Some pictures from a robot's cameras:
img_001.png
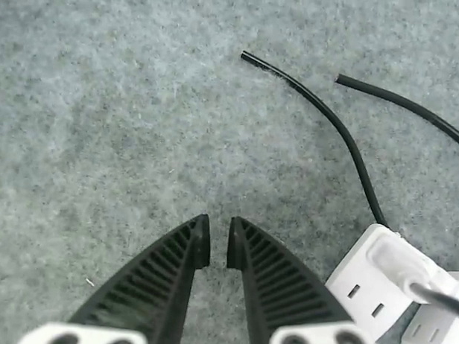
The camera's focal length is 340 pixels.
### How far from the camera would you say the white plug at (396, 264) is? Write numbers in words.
One hundred forty-four millimetres

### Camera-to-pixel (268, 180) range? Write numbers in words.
One hundred seventy-four millimetres

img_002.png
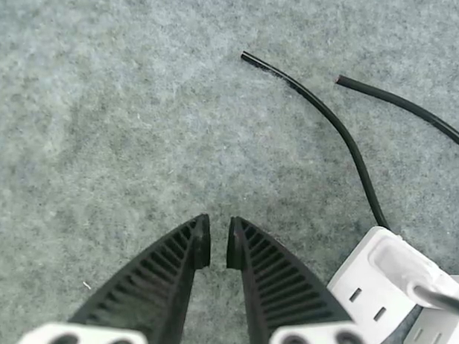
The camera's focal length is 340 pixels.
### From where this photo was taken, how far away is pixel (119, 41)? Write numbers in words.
One hundred seventy-four millimetres

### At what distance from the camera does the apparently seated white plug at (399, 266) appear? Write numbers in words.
One hundred forty-one millimetres

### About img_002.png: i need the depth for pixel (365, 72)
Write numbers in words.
One hundred ninety-six millimetres

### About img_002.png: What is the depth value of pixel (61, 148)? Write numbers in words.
One hundred fifty-eight millimetres

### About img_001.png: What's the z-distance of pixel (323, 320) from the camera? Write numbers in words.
Eighty-one millimetres

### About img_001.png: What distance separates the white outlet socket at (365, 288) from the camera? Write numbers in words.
One hundred fifty-five millimetres

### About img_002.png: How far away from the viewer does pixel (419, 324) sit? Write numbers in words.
One hundred sixty-three millimetres

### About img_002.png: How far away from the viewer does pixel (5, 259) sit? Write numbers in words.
One hundred forty-four millimetres

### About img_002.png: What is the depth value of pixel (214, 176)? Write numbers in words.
One hundred sixty-seven millimetres

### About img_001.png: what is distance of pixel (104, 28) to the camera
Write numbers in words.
One hundred seventy-six millimetres

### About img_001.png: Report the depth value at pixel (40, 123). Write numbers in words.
One hundred sixty-one millimetres

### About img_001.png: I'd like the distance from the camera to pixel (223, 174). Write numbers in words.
One hundred seventy millimetres

